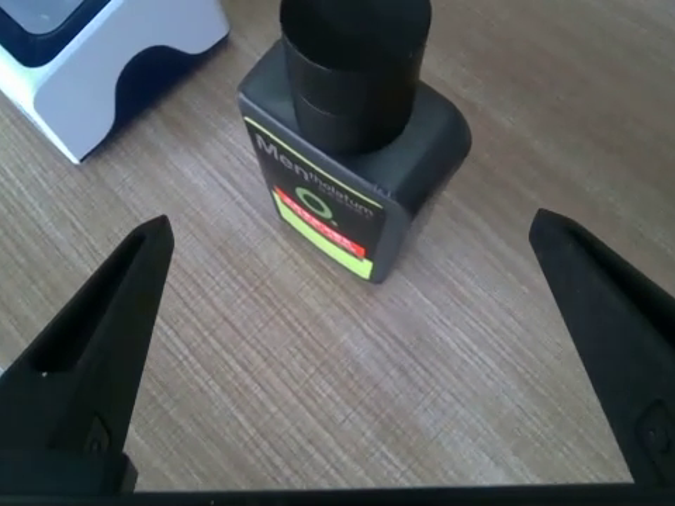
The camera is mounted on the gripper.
### How far does the bottle at (349, 134) lie from the point of view of this shot in centimeters? Leave out the unit.
11.9

### How far does the spot at (442, 347) sit from the spot at (110, 217) in centimeters? Leave out the unit.
17.5

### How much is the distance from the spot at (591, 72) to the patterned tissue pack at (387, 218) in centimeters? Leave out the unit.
No patterned tissue pack visible

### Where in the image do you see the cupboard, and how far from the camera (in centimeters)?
No cupboard in view

### What is the distance between the camera and the spot at (251, 156) in centimeters? Leave out the unit.
23.4

